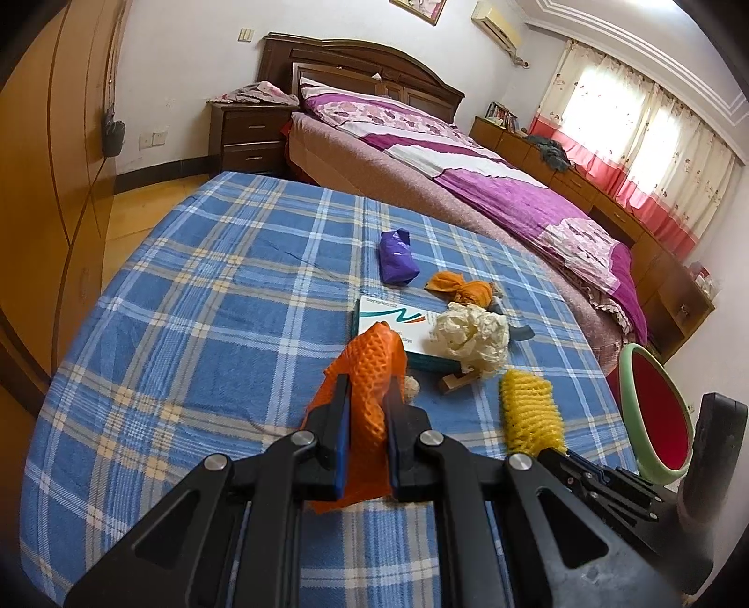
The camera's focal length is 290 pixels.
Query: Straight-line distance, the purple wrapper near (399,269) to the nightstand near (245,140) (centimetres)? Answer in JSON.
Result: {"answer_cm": 150.1}
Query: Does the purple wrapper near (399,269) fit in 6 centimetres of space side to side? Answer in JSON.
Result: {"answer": true}
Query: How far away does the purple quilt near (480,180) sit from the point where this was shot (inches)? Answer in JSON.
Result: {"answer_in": 37.2}
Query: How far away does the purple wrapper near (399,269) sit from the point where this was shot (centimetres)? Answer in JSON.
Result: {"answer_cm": 27.6}
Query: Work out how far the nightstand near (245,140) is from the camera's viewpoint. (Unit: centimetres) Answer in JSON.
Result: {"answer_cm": 126.3}
